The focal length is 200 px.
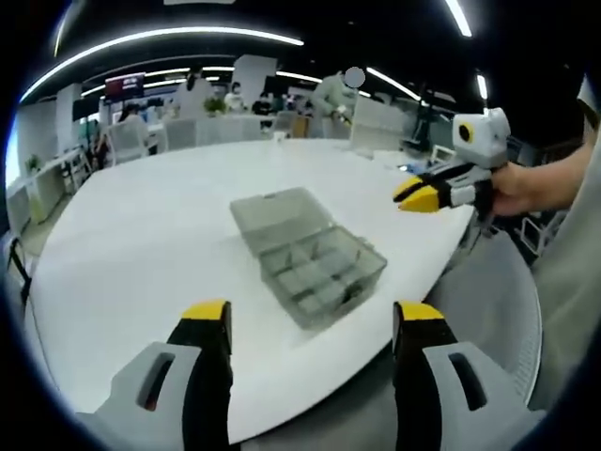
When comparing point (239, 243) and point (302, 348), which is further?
point (239, 243)

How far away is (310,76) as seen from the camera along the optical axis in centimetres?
396.1

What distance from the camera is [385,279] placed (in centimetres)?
32.3

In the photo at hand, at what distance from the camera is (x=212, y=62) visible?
128.52 inches

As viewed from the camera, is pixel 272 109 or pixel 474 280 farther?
pixel 272 109

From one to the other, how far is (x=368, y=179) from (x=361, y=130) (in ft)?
2.06

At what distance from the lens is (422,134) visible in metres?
1.81

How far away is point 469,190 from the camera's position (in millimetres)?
178

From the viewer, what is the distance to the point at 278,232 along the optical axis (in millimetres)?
333

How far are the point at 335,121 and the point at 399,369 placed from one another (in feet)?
5.78

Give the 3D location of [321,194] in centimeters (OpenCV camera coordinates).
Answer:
(3.8, -7.3, 59.2)

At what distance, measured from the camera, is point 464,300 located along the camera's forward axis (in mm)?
217

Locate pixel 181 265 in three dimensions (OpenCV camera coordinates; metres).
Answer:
(-0.217, 0.080, 0.283)

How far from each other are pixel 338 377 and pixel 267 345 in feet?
0.31

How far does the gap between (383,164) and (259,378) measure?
112.9 cm

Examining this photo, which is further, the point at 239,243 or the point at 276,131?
the point at 276,131

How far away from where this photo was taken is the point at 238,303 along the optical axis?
0.817ft

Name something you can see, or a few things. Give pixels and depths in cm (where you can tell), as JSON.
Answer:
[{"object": "clear plastic compartment box", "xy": [318, 271]}, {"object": "white round table", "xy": [141, 235], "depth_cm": 31.9}, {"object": "chair", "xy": [493, 282]}]
